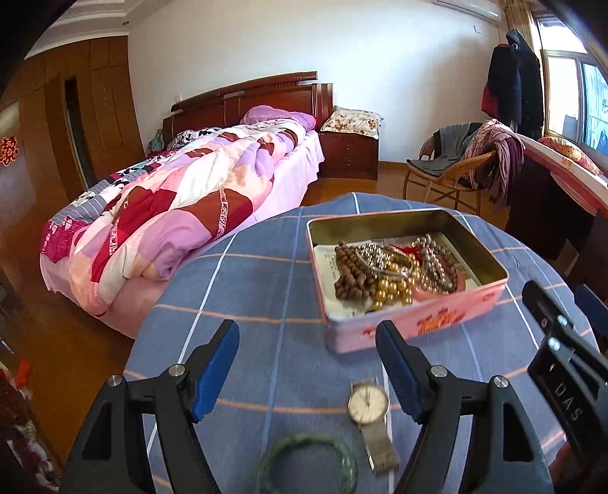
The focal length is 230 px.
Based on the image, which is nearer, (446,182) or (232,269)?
(232,269)

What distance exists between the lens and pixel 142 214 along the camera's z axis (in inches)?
25.29

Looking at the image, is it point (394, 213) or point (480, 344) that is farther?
point (394, 213)

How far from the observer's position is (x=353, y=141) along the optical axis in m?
1.830

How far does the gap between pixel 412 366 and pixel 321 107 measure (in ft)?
7.452

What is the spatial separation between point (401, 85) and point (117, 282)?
2.580 m

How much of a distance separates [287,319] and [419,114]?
98.23 inches

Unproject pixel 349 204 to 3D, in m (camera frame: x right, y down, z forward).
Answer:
(0.070, -0.093, 0.368)

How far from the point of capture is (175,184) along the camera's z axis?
2.328 ft

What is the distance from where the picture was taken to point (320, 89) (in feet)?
5.687

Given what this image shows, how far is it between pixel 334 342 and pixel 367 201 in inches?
10.79

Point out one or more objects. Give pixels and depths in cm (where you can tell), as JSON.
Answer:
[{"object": "tin", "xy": [418, 323], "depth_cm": 17.9}, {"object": "watch", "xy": [369, 403], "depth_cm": 14.5}, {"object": "green bangle", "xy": [308, 462]}]

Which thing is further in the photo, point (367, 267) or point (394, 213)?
point (394, 213)

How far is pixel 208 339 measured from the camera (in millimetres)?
202

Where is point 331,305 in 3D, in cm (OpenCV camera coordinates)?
(2.5, 4.3, 22.7)

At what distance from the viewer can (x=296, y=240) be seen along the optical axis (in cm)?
31.3

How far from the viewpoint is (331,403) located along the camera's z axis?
0.511 feet

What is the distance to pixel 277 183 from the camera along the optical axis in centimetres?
99.5
